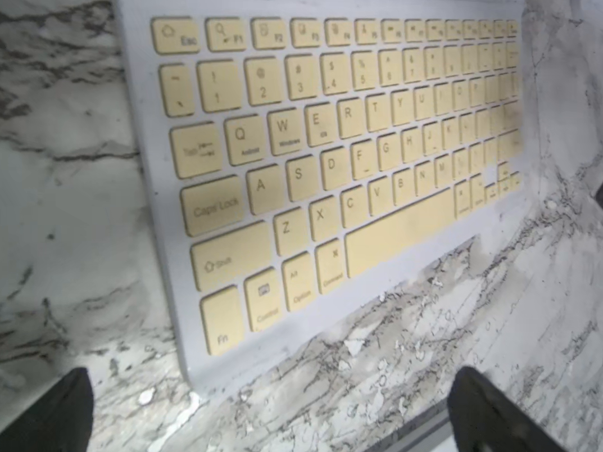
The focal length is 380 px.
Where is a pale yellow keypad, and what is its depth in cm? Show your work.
Pixel: (176, 38)
Endpoints: (152, 36), (198, 34)
Span in the image = √((198 − 152)² + (36 − 34)²) = 46 px
True span ≈ 1.4 cm
Distance = focal length × true span / span in the image = 380 × 1.4 / 46 = 11.6 cm
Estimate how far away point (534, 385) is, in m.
0.30
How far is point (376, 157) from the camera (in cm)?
16.5
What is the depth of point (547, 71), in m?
0.27
